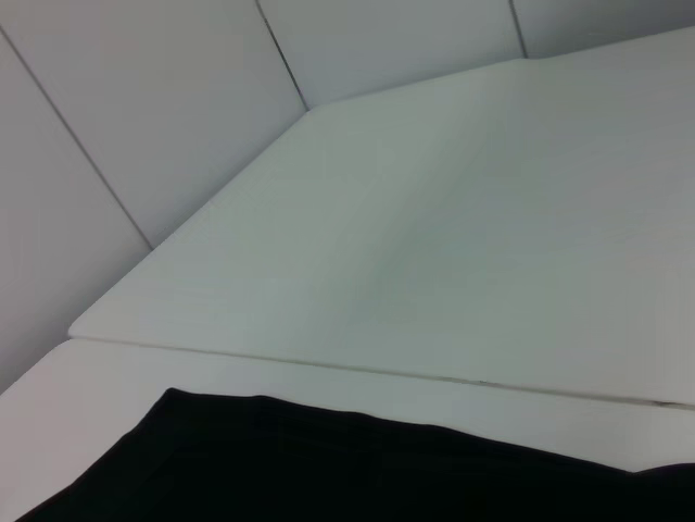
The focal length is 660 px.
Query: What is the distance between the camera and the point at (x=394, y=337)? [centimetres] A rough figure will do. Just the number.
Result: 53
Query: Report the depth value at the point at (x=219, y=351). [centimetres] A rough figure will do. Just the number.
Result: 63
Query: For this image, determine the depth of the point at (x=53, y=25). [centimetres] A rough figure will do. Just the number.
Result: 85
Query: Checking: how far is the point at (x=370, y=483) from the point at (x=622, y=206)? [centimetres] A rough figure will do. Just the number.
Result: 31
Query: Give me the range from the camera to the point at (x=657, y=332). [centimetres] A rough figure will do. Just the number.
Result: 42
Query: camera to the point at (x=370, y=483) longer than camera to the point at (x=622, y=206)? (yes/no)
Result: No.
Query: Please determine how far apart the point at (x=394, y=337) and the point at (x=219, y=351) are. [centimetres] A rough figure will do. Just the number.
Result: 19
